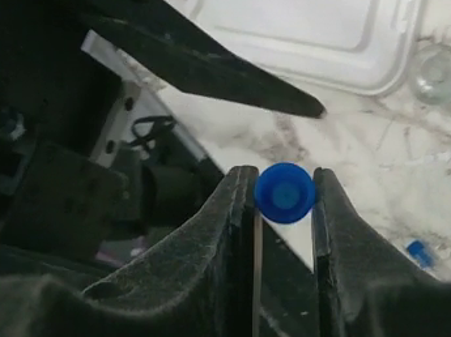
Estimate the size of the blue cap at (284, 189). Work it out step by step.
Actual span ≈ 1.3 cm
Opposite edges: (284, 162), (284, 224)
Span in pixels = 224 − 162 = 62 px
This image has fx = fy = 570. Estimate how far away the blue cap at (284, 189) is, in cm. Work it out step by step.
Depth = focal length × actual span / span in pixels = 570 × 1.3 / 62 = 12.0 cm
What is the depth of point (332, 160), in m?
0.495
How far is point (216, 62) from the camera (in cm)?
20.2
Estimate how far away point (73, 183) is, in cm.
21.0
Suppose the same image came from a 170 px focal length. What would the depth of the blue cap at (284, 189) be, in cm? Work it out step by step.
Depth = focal length × actual span / span in pixels = 170 × 1.3 / 62 = 3.6 cm
